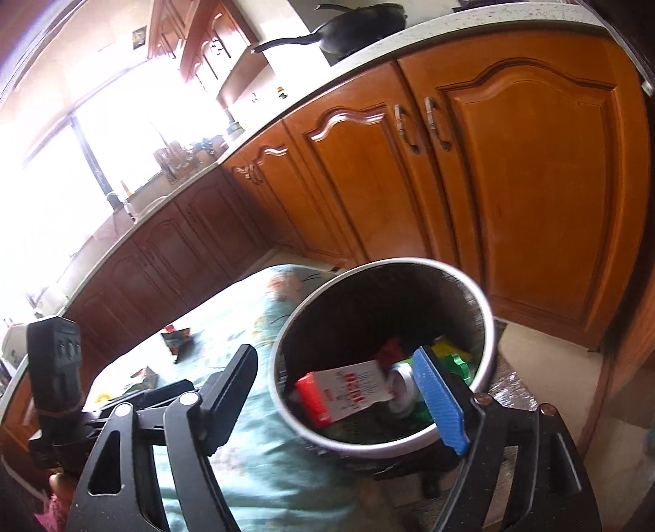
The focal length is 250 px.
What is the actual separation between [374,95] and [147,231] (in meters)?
1.370

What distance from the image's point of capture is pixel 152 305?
1249 millimetres

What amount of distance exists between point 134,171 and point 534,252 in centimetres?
227.5

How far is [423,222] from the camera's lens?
580 mm

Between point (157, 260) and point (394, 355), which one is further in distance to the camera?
point (157, 260)

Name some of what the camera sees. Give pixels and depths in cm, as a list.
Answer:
- red-and-white carton [348,393]: 20.1 cm

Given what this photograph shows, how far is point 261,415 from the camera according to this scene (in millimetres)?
210

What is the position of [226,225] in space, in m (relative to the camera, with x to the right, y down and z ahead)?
(-0.648, -0.337, 1.418)

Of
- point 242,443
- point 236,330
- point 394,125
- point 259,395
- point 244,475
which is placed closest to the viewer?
point 244,475

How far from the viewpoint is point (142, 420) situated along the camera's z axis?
0.203ft

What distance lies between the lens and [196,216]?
1.296m

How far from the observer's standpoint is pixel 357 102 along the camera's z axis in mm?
441

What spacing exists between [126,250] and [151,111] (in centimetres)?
126.4

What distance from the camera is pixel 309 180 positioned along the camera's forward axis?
797mm

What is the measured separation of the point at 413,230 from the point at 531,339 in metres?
0.442

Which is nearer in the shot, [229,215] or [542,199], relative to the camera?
[542,199]

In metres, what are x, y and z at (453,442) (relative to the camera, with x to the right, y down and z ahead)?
(0.040, 0.055, 0.065)

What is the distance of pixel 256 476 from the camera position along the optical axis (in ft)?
0.527
